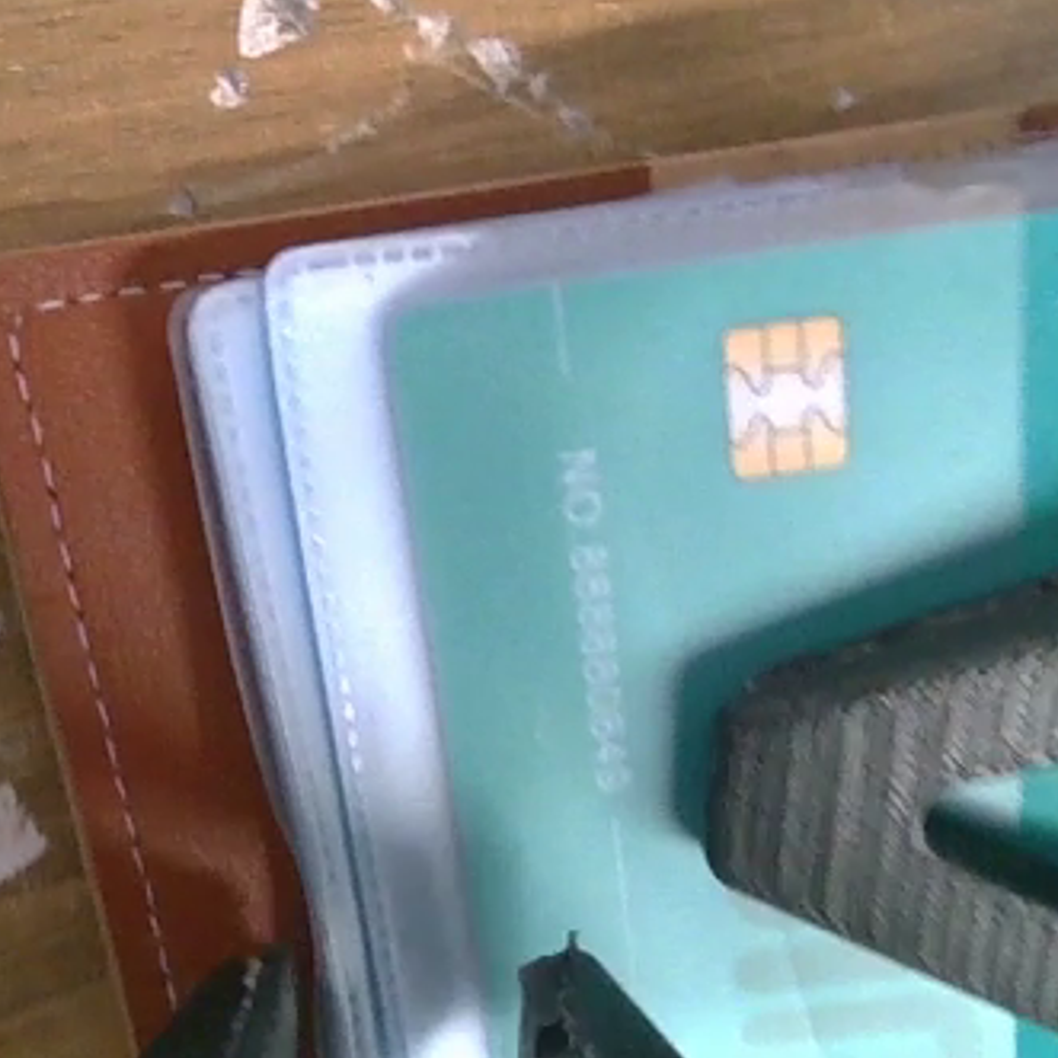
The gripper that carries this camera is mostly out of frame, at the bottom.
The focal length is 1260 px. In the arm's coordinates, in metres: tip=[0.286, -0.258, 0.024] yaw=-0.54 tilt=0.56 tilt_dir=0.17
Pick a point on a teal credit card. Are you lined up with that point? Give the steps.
Teal credit card: pixel (692, 474)
Spot straight below the gripper: (382, 1011)
Offset right in the image ≈ 0.018 m
Offset up in the image ≈ 0.042 m
Image right, in the arm's axes = (cos(yaw), sin(yaw)) = (cos(-0.54), sin(-0.54)) = (0.858, -0.514)
Image up, in the arm's axes = (-sin(yaw), cos(yaw)) = (0.514, 0.858)
Move = offset right × image right + offset up × image up = 0.018 × (0.858, -0.514) + 0.042 × (0.514, 0.858) = (0.037, 0.027) m
New position = tip + move = (0.286, -0.258) + (0.037, 0.027) = (0.323, -0.231) m
Length of the move = √(0.037² + 0.027²) = 0.046 m
Lined up (within 0.02 m)? 0.046 ≥ 0.02, so no
